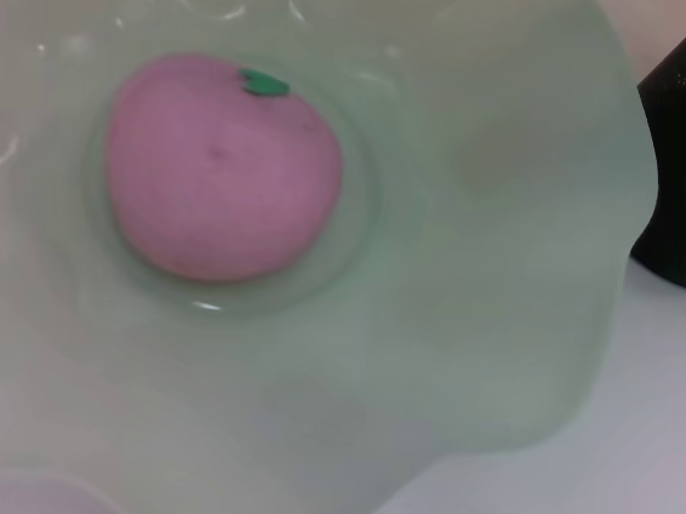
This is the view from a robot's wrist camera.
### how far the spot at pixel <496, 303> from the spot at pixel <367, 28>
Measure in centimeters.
I'd say 10.7 cm.

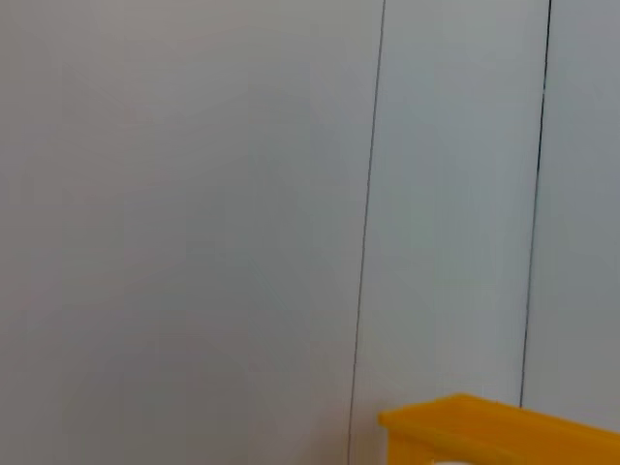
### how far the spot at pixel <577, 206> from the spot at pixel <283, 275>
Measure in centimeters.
I'd say 53.0 cm.

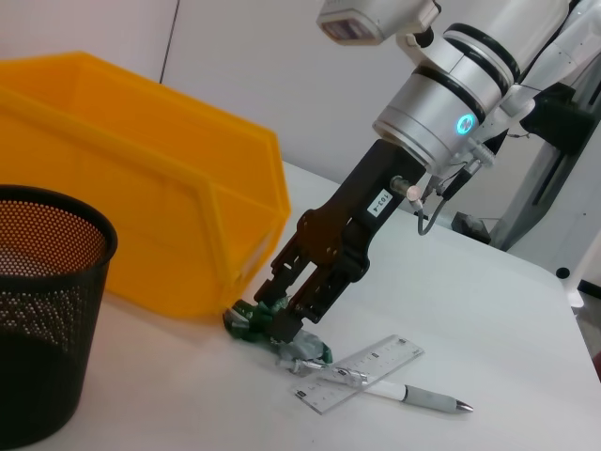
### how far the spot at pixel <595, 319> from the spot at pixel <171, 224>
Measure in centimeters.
I'd say 267.5 cm.

